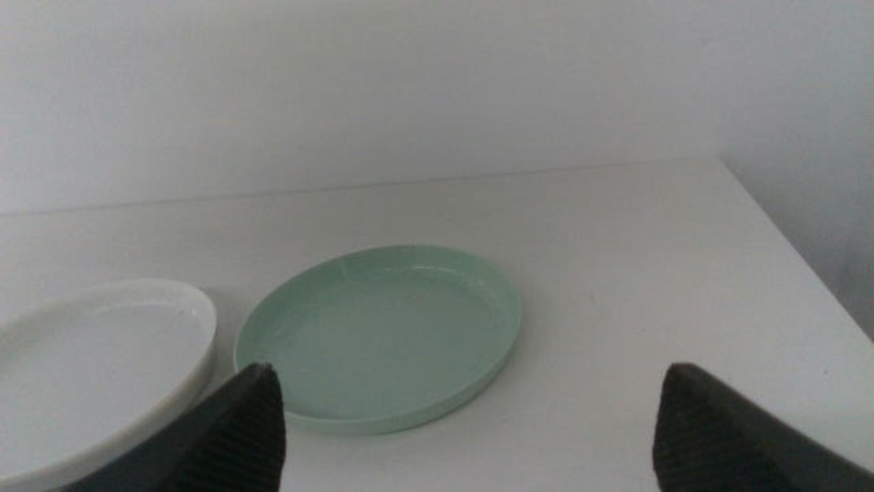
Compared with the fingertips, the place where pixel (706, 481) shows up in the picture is lower.
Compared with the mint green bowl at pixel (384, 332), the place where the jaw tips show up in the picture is lower.
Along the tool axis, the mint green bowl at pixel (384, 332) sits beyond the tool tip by 26 cm.
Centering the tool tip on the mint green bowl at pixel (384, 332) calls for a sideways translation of 4 cm to the left.
